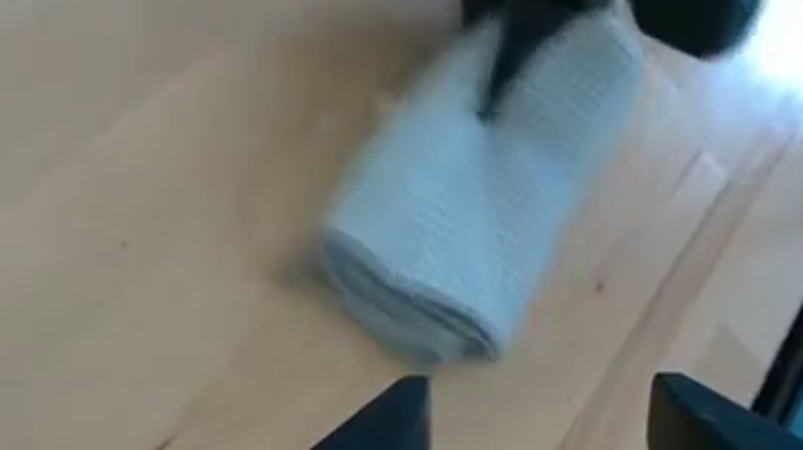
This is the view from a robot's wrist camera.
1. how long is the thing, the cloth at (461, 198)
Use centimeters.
close to 15.1 centimeters
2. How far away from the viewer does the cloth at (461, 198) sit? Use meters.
Around 0.336 meters.
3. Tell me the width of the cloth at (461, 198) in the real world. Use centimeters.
Around 10.1 centimeters across.
